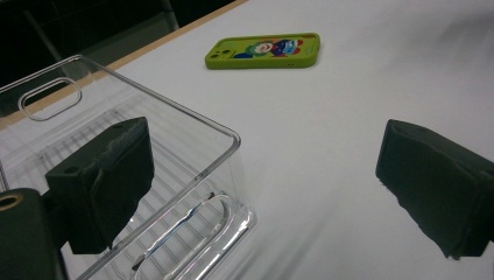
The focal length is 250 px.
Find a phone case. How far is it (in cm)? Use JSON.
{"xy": [287, 50], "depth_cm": 32.5}
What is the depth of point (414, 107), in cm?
22.4
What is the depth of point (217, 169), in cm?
11.6
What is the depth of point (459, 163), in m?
0.062
